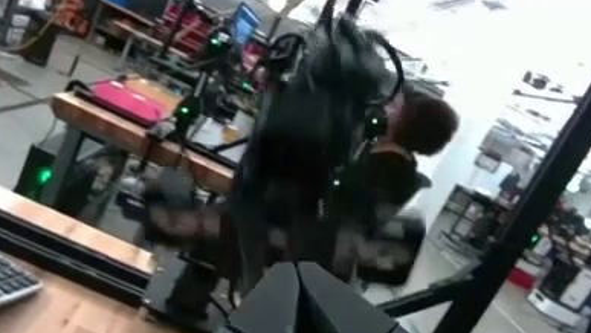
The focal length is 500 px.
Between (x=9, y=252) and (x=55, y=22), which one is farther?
(x=55, y=22)

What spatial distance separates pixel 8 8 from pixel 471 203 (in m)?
5.071

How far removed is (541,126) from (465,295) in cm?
482.0

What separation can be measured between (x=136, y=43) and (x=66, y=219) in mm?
4509

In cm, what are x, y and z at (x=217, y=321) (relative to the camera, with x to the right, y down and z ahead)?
(-10.9, 21.7, 67.2)

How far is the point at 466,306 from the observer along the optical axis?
69.5 cm

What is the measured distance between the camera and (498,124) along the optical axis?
16.468 ft

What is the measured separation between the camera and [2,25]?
4.924m

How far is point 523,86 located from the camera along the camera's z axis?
4.946 meters

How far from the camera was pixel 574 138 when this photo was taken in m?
0.659

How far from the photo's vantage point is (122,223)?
2.560 metres

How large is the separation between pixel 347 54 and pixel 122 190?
251.1 cm

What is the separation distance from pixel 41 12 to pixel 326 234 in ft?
17.858

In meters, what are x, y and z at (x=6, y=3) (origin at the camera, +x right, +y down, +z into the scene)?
(-2.897, -1.634, 4.840)

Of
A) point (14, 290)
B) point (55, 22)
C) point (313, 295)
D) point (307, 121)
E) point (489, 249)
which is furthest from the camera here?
point (55, 22)

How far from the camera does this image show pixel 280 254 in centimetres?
31.8

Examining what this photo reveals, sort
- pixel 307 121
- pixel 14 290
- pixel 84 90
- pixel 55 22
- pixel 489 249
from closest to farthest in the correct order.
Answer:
pixel 307 121, pixel 14 290, pixel 489 249, pixel 84 90, pixel 55 22

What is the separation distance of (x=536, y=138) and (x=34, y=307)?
17.108 feet

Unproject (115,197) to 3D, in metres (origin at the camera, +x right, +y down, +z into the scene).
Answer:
(-0.983, 0.170, 2.623)

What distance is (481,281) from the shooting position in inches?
27.08

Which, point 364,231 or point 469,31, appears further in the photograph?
point 469,31

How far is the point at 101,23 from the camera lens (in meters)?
4.881

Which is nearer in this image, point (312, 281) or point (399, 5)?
point (312, 281)
